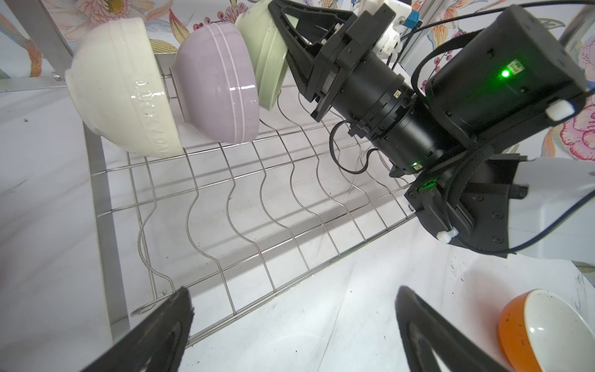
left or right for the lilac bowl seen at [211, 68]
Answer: left
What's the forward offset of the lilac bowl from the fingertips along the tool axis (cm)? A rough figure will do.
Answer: 14
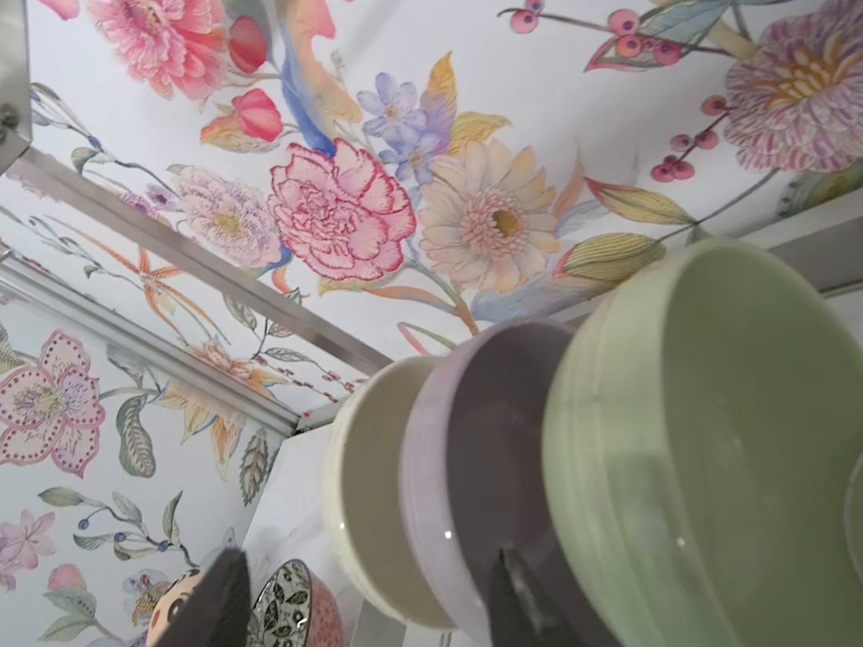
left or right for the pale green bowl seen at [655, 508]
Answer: right
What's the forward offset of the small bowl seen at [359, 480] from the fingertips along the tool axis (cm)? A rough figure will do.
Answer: 10
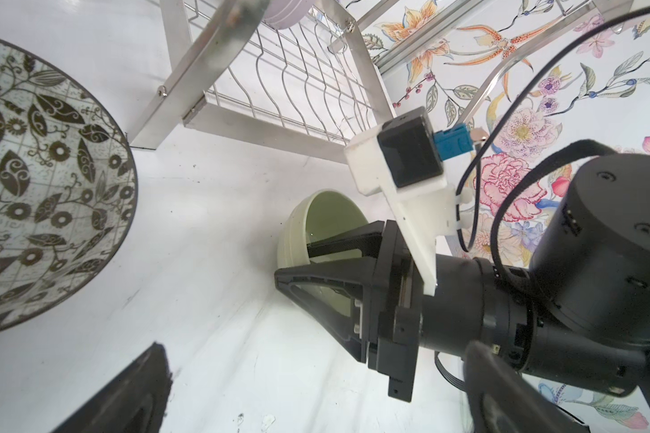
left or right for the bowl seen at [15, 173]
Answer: left
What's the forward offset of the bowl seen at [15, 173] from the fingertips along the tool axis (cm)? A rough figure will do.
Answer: 8
